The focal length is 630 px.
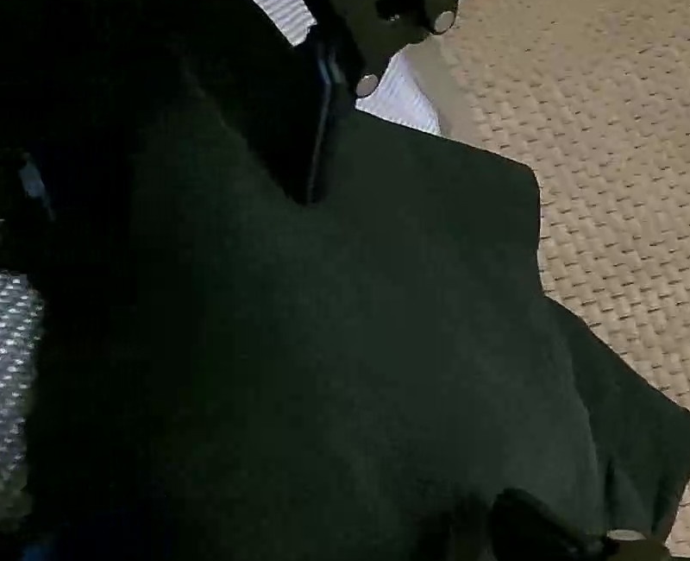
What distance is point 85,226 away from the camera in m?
0.121

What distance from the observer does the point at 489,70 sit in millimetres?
548

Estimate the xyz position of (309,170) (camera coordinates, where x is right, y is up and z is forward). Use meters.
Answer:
(-0.008, 0.025, 0.144)

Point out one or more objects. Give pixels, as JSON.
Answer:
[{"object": "garment", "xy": [303, 343]}]

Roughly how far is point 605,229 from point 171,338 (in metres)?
0.434

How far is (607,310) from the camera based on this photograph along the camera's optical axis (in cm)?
46.1

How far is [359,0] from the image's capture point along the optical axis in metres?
0.125

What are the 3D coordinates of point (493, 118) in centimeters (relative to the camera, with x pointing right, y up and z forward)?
(12.7, 14.0, 53.5)

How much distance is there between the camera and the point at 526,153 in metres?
0.517

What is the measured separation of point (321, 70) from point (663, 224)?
1.317 feet

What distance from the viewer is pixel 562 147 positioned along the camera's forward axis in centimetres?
50.1

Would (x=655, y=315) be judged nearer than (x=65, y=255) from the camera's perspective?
No

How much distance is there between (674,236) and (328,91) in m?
0.398

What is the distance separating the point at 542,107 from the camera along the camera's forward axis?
1.698 feet

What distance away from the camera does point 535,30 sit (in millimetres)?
538

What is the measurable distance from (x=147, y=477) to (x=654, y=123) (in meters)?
0.493
